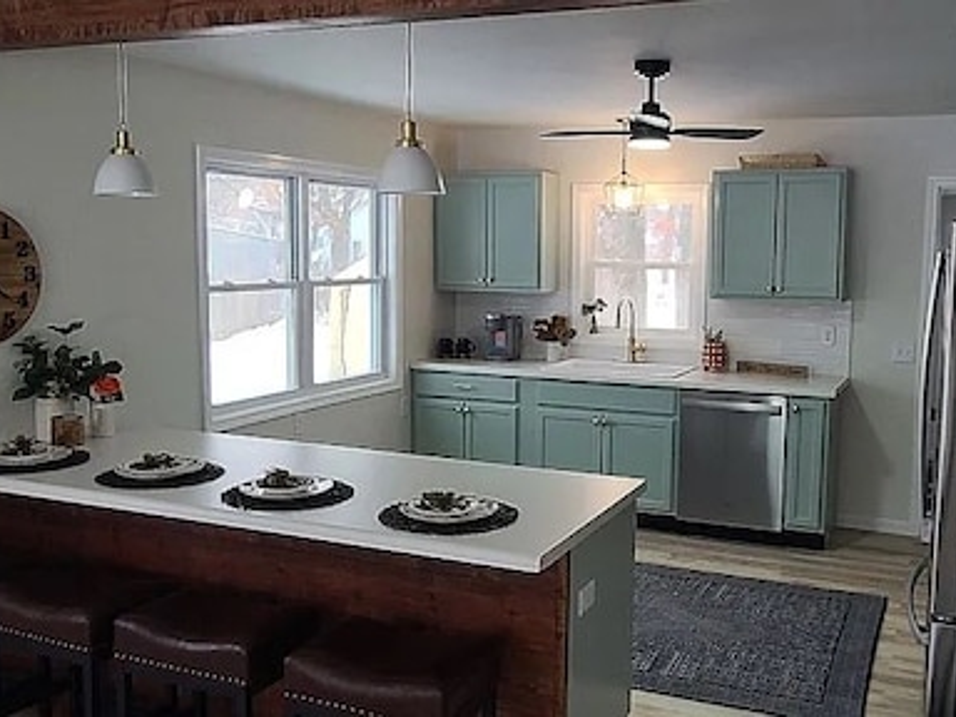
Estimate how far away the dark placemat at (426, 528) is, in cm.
270.3
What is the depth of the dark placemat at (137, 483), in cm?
314.5
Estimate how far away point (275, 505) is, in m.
2.92
